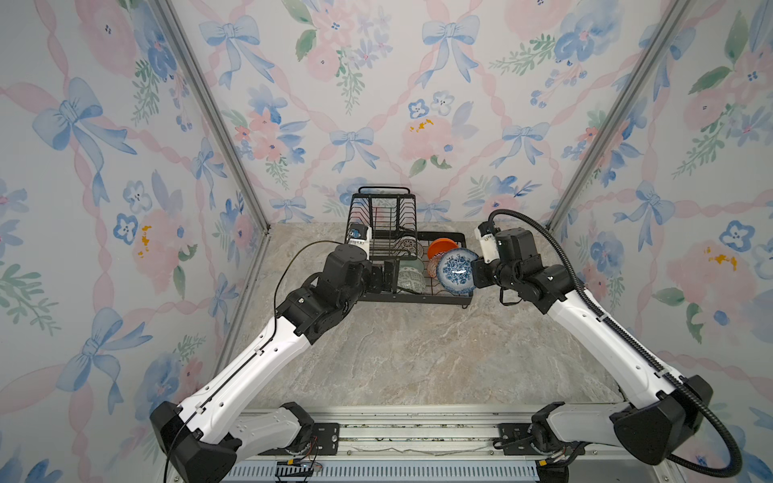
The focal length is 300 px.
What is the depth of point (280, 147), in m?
1.00
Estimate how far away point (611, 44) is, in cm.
78.1
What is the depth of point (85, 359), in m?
0.52
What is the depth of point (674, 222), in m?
0.75
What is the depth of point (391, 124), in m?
0.95
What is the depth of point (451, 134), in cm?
97.4
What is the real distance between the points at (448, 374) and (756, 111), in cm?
85.7
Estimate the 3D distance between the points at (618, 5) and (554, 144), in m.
0.36
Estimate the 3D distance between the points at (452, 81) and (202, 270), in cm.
90.9
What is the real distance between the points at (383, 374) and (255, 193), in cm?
80.3
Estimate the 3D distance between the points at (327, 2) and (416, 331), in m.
0.90
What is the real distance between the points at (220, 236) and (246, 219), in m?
0.20
